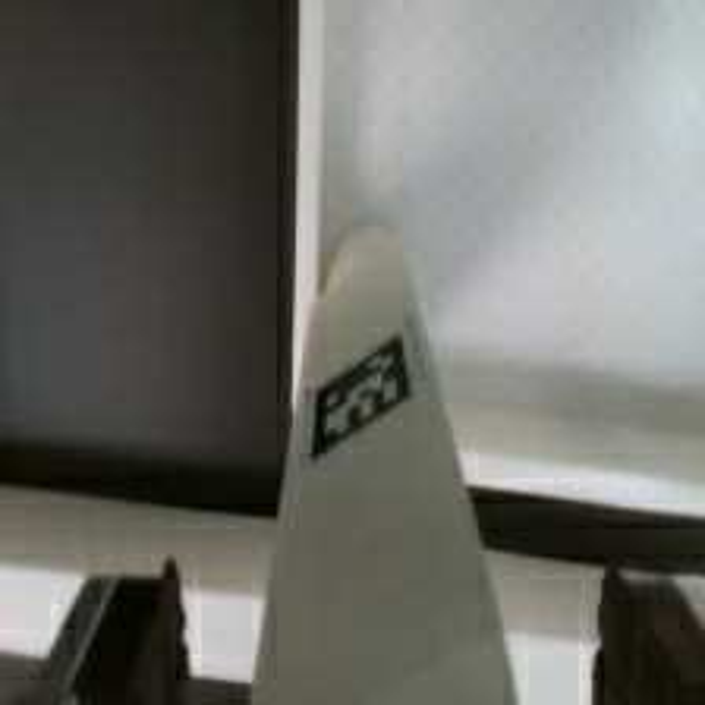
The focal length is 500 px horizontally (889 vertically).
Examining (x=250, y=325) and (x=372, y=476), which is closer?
(x=372, y=476)

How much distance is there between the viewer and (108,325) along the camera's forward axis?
0.609ft

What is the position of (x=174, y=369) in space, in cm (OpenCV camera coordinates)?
(-6.9, 0.5, 18.9)

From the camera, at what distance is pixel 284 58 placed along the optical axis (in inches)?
6.62

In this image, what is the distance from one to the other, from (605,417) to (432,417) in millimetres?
126

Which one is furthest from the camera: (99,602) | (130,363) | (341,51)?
(130,363)

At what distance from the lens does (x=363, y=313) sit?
131mm

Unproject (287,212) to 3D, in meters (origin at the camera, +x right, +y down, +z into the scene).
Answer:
(-0.025, -0.027, 0.178)

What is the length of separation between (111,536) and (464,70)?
15.9 centimetres

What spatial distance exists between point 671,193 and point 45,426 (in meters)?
0.237

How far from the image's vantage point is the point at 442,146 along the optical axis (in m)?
0.173

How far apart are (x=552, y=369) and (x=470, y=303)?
0.115 ft

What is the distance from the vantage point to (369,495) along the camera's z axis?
0.278 feet

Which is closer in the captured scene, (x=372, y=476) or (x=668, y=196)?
(x=372, y=476)

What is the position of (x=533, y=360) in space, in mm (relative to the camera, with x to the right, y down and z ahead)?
(66, 3, 187)

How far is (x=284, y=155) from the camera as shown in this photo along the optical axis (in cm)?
17.4

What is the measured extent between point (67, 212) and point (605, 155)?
0.190 meters

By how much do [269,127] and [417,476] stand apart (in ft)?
0.368

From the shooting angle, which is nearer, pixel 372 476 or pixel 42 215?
pixel 372 476

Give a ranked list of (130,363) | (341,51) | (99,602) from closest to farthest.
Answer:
(99,602) → (341,51) → (130,363)

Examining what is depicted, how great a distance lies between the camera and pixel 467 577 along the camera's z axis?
0.217 feet

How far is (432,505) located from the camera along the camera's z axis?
0.254 feet

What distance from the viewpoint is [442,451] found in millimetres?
86
